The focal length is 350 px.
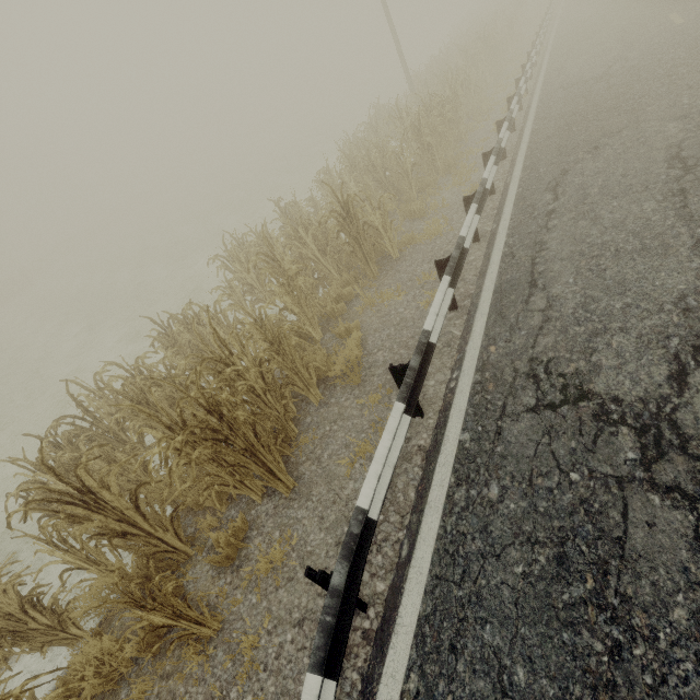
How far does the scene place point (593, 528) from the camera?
2.61 m

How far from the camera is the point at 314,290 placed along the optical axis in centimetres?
714

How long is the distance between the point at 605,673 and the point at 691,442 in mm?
1776

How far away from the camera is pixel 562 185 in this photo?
21.1ft

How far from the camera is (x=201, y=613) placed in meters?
3.63

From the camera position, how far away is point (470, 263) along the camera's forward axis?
617 centimetres

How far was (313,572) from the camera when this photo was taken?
99.0 inches

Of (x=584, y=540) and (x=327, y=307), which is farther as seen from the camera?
(x=327, y=307)

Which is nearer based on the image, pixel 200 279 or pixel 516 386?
pixel 516 386

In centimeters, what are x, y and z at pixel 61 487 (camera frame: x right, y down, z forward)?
(-405, 193, 491)

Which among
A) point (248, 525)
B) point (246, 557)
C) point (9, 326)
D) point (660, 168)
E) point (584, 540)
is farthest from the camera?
point (9, 326)

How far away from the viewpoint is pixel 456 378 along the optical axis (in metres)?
4.30

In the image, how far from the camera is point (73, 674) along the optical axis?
3367mm

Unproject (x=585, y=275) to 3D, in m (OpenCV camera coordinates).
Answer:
(3.05, -0.97, 4.53)

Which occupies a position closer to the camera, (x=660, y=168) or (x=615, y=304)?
(x=615, y=304)

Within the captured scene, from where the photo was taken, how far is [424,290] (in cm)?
621

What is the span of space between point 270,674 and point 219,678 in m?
0.54

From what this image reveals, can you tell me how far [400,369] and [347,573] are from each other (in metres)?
1.93

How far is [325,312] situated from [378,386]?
260 centimetres

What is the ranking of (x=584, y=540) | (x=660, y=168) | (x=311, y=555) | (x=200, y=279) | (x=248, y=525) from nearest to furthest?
(x=584, y=540), (x=311, y=555), (x=248, y=525), (x=660, y=168), (x=200, y=279)

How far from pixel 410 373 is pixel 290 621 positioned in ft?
8.39

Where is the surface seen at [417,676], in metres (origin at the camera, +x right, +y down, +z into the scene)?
(0.47, 2.30, 2.47)
